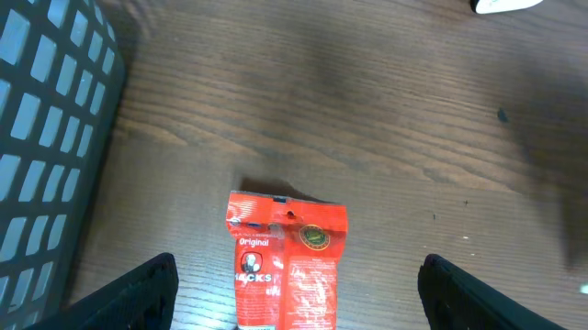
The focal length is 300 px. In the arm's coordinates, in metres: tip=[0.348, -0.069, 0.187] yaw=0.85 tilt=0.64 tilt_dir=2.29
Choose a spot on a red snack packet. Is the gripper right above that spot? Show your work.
Red snack packet: pixel (288, 232)
Going straight down, the gripper lands at: (276, 238)
Gap right in the image ≈ 0.010 m
Gap up in the image ≈ 0.005 m
Image right, in the arm's axes = (cos(yaw), sin(yaw)) = (cos(0.85), sin(0.85)) = (0.660, 0.751)
Image up, in the arm's axes = (-sin(yaw), cos(yaw)) = (-0.751, 0.660)
Move = gap right * image right + gap up * image up = 0.010 * (0.660, 0.751) + 0.005 * (-0.751, 0.660) = (0.003, 0.011) m
Target = tip + move = (0.348, -0.069) + (0.003, 0.011) = (0.351, -0.058) m
Length of the move = sqrt(0.003^2 + 0.011^2) = 0.011 m
Lined up (within 0.02 m)? 0.011 < 0.02, so yes
